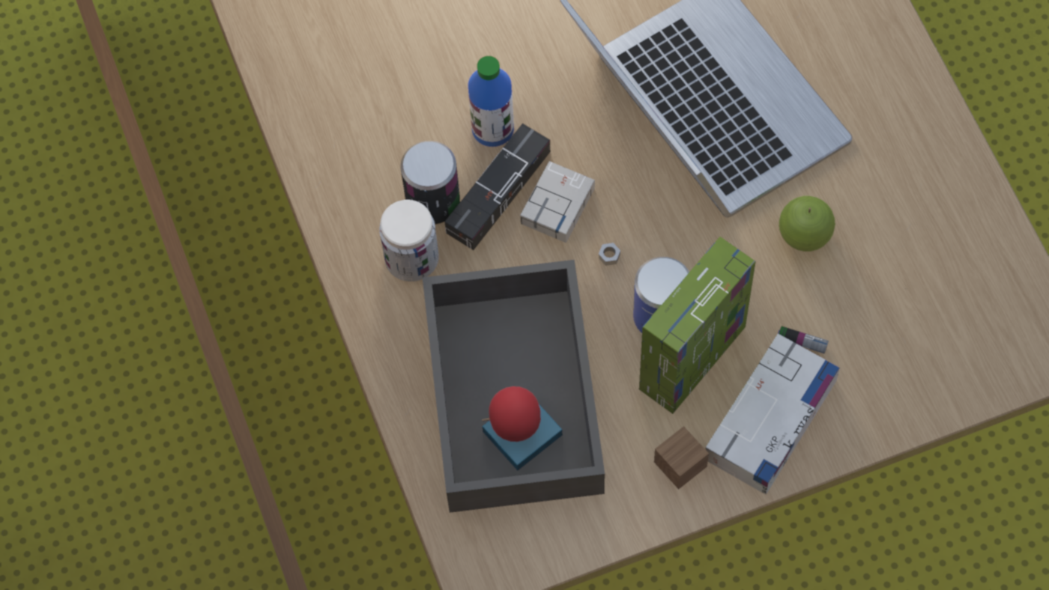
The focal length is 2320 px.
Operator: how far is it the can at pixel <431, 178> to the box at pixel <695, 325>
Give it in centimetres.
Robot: 43
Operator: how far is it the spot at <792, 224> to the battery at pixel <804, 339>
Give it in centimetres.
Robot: 15
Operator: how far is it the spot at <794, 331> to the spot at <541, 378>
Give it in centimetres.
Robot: 34
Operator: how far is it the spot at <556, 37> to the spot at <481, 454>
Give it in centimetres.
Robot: 63
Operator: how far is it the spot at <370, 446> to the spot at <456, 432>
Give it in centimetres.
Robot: 76
